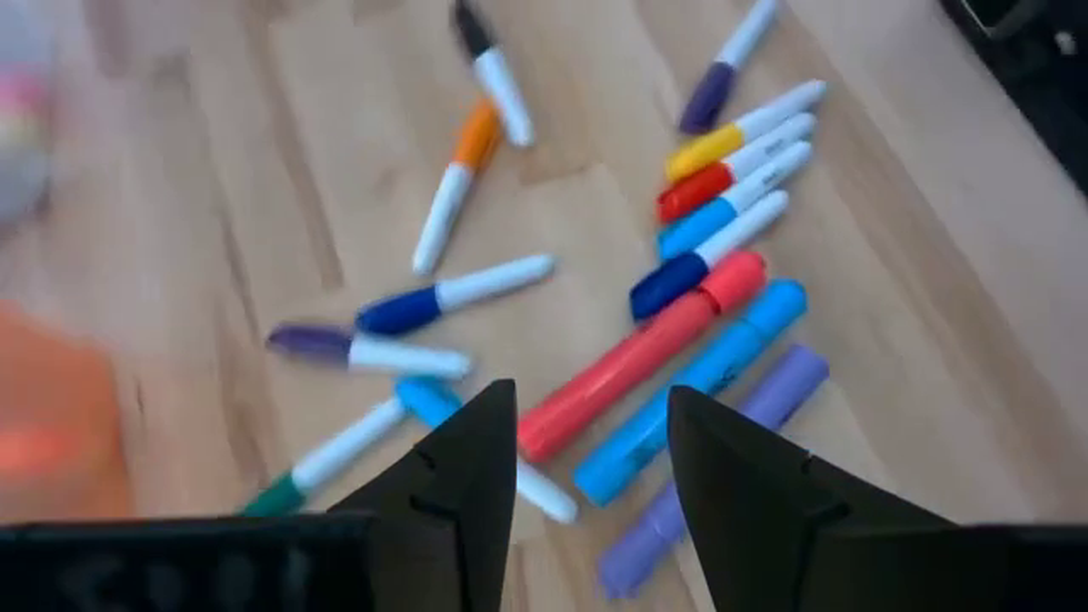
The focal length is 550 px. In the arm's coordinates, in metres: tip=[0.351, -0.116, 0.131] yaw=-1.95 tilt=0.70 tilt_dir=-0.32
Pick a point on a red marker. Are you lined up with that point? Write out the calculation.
Red marker: pixel (643, 351)
Where the gripper would land if it went straight down: (592, 459)
Gap right in the picture ≈ 0.021 m
Gap up in the picture ≈ 0.042 m
Picture right, in the arm's axes = (cos(yaw), sin(yaw)) = (cos(-1.95), sin(-1.95)) = (-0.370, -0.929)
Picture up, in the arm's axes = (-sin(yaw), cos(yaw)) = (0.929, -0.370)
Move = gap right · picture right + gap up · picture up = 0.021 · (-0.370, -0.929) + 0.042 · (0.929, -0.370) = (0.031, -0.035) m
Target = tip + move = (0.351, -0.116) + (0.031, -0.035) = (0.382, -0.151) m
Length of the move = √(0.031² + (-0.035)²) = 0.047 m
Lined up (within 0.02 m)? 0.047 ≥ 0.02, so no
